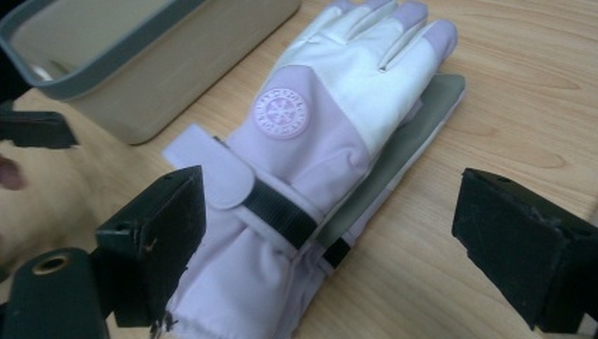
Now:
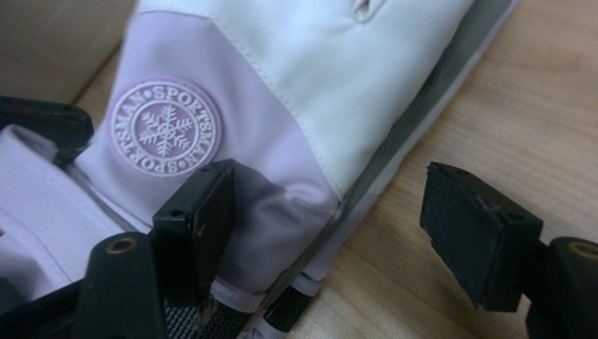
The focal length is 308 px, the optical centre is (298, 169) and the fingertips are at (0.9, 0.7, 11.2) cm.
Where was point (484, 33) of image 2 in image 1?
[446, 110]
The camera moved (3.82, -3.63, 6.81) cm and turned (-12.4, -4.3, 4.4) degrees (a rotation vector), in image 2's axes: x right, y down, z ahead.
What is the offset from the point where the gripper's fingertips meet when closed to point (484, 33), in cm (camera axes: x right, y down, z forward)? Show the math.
Same point in image 1: (446, 110)
Lens distortion: small, but the parallax is too slight for a reliable depth
Depth by eye ≈ 10.9 cm
Right of the camera = (x - centre x) · depth / focal length = (484 - 298) · 10.9 / 308 = 6.6 cm
Down from the camera = (y - centre y) · depth / focal length = (33 - 169) · 10.9 / 308 = -4.8 cm
Offset = (right, down, depth) - fingertips = (6.6, -4.8, 10.9) - (0.9, 0.7, 11.2) = (5.7, -5.5, -0.3) cm
Between the fingers? no
